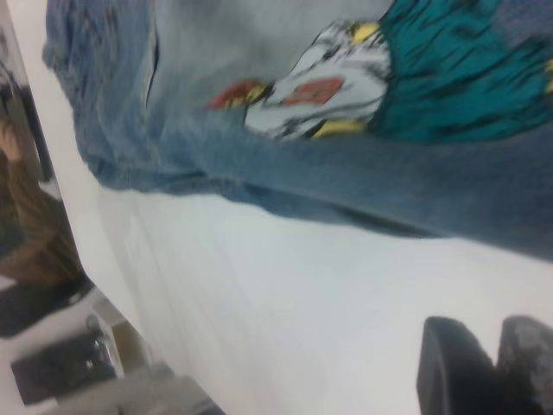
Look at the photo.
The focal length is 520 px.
So how far away from us is the spot at pixel (275, 288) in this picture? 311 mm.
Please tell me the depth of the spot at pixel (519, 206) as seen from the camera. 124 mm.
Tell me which of the spot at pixel (136, 398) and the spot at pixel (122, 89) is more distant from the lens. The spot at pixel (136, 398).
How far back from the lens is the spot at pixel (281, 400)? 358 mm.
Find the depth of the spot at pixel (237, 397). 432 mm.
distance camera the spot at pixel (22, 142) 1410 mm.
Please give distance of the spot at pixel (136, 398) from the spot at pixel (281, 400). 1162 mm.
